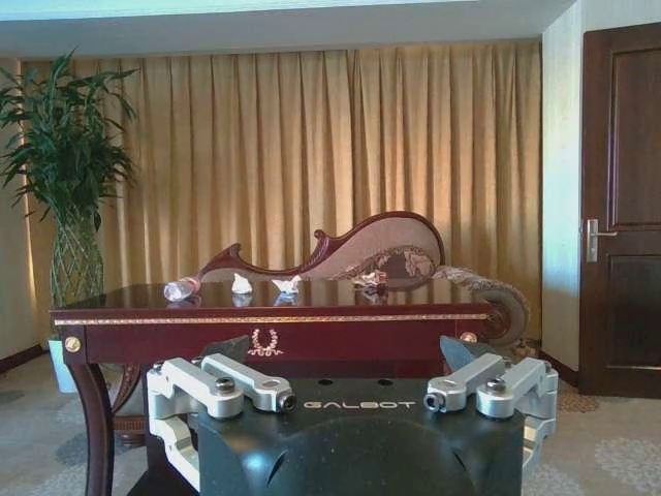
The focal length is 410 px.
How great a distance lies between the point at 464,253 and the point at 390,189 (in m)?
0.779

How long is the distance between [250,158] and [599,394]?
9.195 ft

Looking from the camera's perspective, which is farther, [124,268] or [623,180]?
[124,268]

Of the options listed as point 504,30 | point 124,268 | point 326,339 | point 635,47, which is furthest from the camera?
point 124,268

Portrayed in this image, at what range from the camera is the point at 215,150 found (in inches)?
126.01

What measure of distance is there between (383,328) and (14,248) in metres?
3.269

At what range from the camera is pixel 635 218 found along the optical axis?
86.33 inches

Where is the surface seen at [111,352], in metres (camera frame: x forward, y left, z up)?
(1.119, 0.602, -0.286)

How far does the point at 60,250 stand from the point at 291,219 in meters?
1.588

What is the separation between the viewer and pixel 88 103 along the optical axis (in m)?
2.578

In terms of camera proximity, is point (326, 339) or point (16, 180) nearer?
point (326, 339)

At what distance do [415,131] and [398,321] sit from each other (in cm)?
245.3

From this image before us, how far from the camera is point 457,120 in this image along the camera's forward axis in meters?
3.172

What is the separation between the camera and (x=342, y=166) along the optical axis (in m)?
3.154

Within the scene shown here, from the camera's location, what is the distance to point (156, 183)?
10.584ft

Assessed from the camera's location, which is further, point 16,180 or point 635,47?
point 16,180

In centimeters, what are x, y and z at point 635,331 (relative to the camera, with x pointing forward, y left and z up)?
(222.2, -171.4, -44.9)

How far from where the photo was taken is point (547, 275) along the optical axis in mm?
2719

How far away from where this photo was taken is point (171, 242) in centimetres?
325.6

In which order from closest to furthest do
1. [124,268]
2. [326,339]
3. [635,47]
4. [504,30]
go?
1. [326,339]
2. [635,47]
3. [504,30]
4. [124,268]

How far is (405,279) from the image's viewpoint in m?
1.461

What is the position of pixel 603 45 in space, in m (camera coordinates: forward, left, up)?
(2.170, -1.499, 1.107)

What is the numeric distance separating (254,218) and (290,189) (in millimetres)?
368
